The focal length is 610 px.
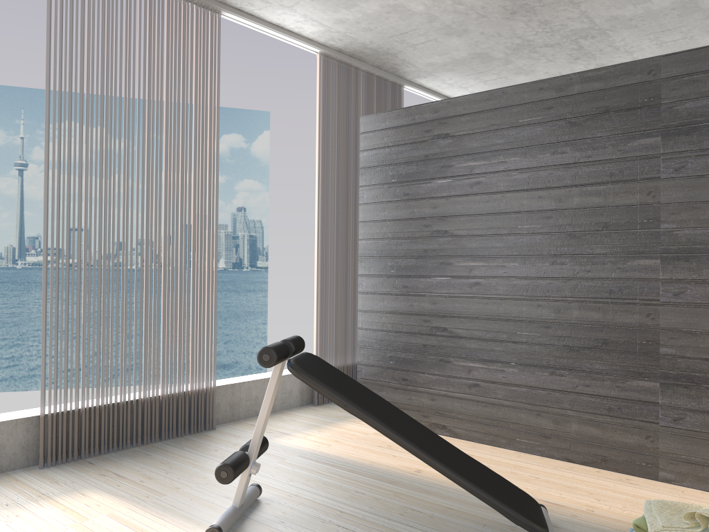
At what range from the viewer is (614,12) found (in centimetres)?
405

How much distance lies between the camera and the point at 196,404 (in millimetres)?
3948

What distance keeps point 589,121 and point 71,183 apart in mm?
31263

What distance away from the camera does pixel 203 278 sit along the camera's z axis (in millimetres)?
3926

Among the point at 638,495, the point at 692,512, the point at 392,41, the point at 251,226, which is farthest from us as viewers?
the point at 251,226

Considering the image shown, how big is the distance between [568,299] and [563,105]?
1.08 m

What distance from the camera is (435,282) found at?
3948 mm

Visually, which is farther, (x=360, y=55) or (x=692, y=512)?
(x=360, y=55)

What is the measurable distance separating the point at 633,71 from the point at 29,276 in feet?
104

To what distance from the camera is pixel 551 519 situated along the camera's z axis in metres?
2.59

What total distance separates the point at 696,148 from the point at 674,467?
5.15 feet

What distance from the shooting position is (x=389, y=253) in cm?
420

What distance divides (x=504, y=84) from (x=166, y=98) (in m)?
3.23

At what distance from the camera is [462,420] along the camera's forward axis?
12.5ft

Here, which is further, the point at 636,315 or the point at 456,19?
the point at 456,19

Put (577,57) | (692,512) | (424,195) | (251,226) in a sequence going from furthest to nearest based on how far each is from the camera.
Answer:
(251,226) → (577,57) → (424,195) → (692,512)

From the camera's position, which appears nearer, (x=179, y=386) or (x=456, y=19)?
(x=179, y=386)

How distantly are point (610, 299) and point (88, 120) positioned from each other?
2965 mm

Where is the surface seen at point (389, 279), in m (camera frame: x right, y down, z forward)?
(0.24, 0.09, 4.19)

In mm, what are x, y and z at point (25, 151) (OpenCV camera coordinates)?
(-15941, -5548, 29731)

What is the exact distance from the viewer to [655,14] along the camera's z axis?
13.4 ft

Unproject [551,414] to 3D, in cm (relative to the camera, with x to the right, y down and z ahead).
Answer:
(110, 83, 344)

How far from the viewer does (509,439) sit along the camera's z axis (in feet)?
11.8
